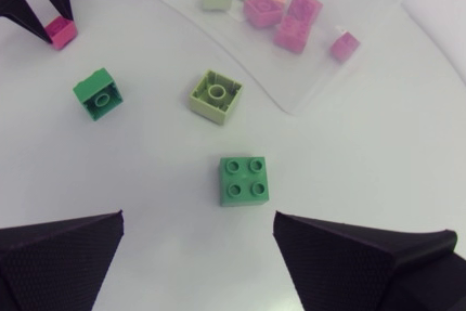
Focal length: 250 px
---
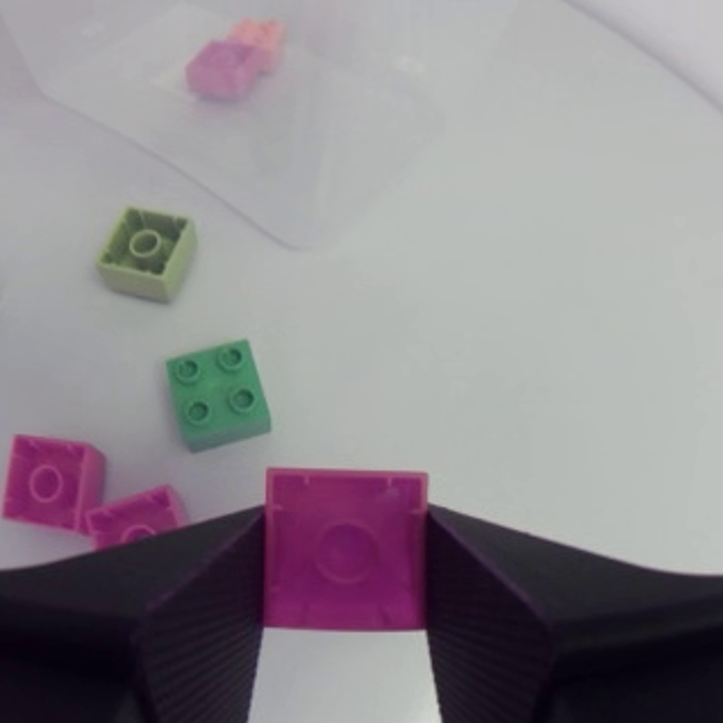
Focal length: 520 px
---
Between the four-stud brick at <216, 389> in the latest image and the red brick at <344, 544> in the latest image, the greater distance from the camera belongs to the four-stud brick.
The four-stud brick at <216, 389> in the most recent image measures 3.2 cm across.
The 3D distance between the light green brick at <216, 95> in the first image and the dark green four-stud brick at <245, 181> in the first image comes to 7.4 cm.
